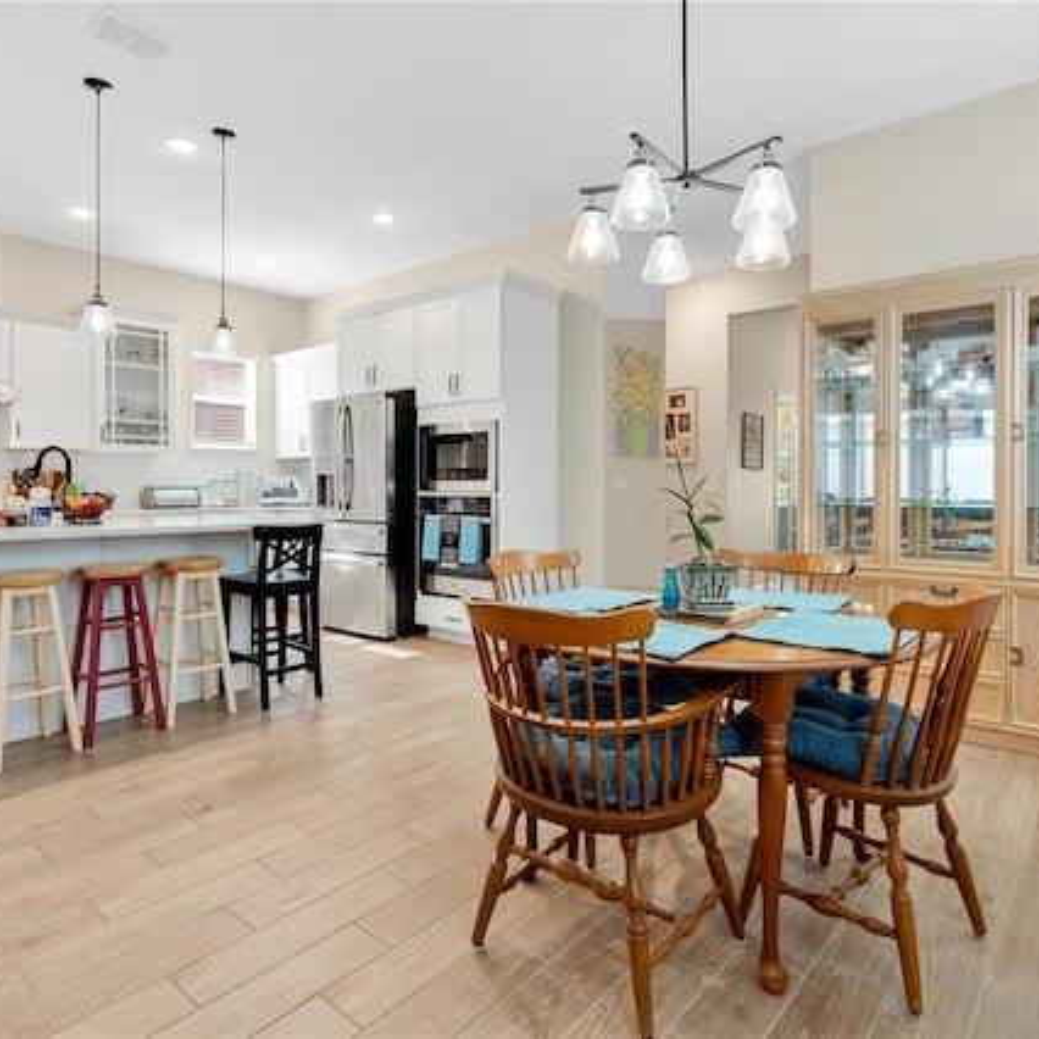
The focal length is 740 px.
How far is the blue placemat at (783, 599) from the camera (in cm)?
233.1
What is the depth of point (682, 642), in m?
1.78
